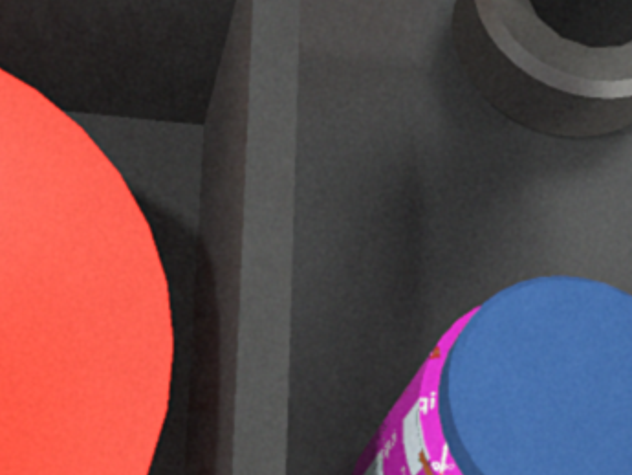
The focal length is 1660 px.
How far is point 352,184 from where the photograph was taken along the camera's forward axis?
1.855 ft

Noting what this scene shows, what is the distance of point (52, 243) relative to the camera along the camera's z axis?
16.67 inches

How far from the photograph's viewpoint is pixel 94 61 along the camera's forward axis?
52.4cm

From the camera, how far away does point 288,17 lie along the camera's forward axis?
446 millimetres

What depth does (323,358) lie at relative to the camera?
53.7 cm

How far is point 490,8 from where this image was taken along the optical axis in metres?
0.564

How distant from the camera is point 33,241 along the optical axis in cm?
42.4
